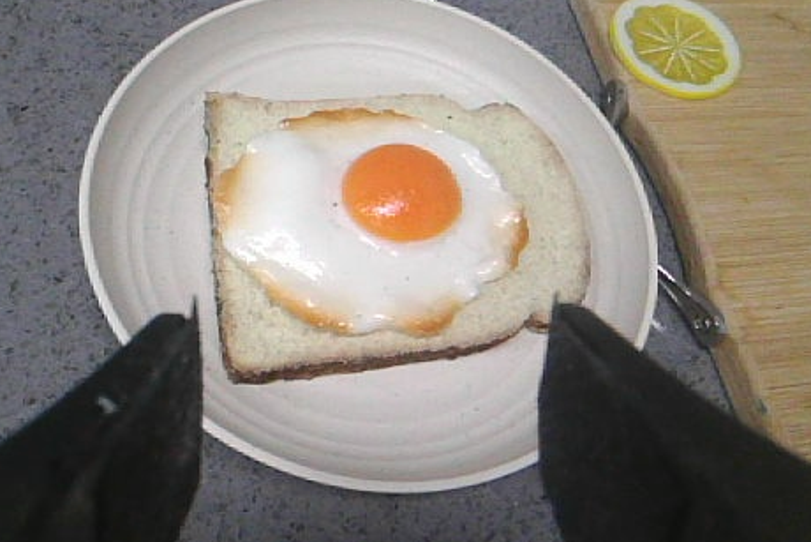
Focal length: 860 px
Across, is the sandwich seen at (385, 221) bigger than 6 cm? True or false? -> True
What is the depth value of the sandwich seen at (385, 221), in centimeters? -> Looks like 29.2 cm.
